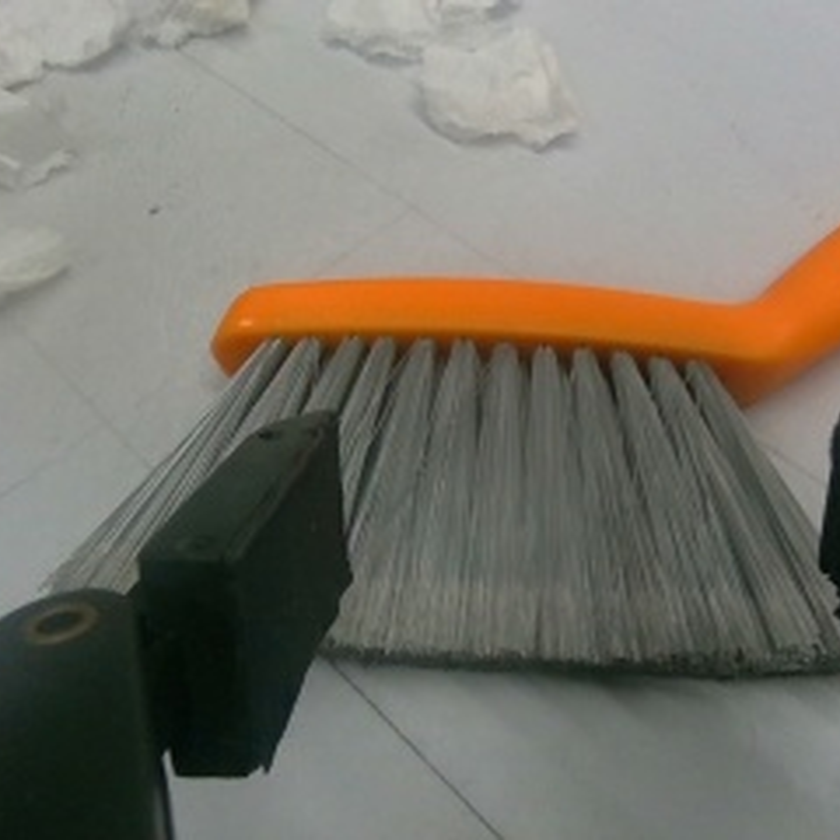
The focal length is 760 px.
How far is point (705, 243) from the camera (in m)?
0.194
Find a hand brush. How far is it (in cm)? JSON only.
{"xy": [582, 533], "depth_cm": 13.0}
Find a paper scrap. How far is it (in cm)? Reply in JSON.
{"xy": [495, 92], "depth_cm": 21.4}
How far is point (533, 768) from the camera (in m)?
0.126
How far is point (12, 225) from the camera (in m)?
0.196
